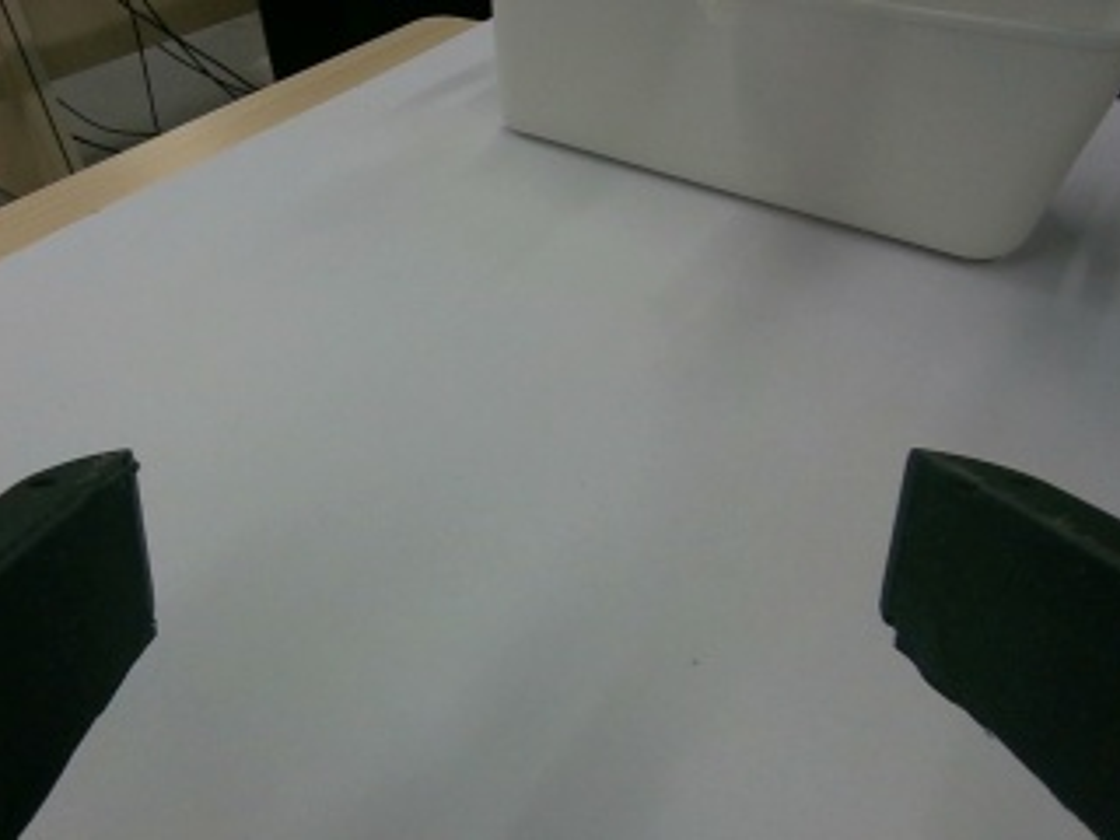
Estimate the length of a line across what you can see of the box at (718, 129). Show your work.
Real size ≈ 25.7 cm
Endpoints: (509, 129), (1097, 129)
Size in pixels = 1097 − 509 = 588 px
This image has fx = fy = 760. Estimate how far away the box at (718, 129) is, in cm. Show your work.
Depth = focal length × real size / size in pixels = 760 × 25.7 / 588 = 33.2 cm
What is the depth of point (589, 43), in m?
0.361
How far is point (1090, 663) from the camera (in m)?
0.068
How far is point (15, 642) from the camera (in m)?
0.066
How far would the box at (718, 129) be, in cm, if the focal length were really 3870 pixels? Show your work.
Depth = focal length × real size / size in pixels = 3870 × 25.7 / 588 = 169.1 cm
